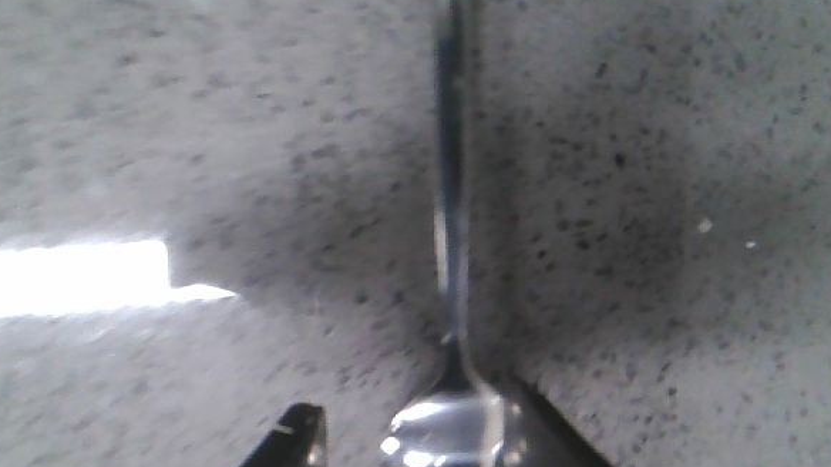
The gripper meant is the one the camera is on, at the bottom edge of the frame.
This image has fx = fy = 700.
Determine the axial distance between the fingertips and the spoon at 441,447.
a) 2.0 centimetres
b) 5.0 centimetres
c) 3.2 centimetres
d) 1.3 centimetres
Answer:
b
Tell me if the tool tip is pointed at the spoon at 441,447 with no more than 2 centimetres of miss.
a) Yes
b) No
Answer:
b
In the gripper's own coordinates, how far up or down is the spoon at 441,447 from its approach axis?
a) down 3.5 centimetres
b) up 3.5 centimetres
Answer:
a
